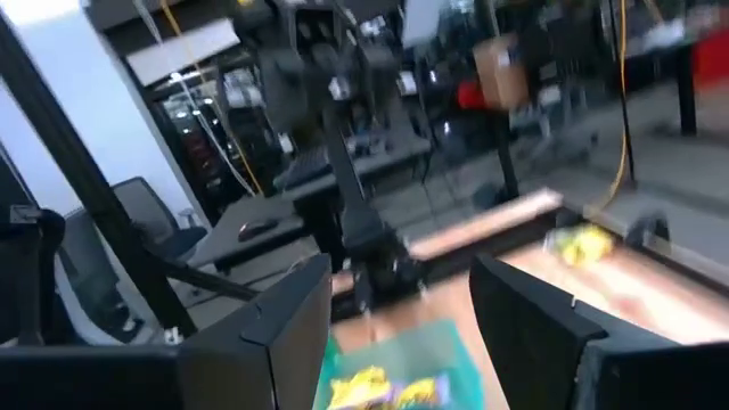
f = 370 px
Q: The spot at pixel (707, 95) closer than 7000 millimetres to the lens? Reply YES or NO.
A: YES
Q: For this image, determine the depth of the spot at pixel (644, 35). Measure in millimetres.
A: 2669
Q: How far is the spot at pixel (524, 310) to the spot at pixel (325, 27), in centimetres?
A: 34.9
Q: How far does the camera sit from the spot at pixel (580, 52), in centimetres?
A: 224.0
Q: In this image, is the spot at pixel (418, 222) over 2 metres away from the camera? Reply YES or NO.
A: YES
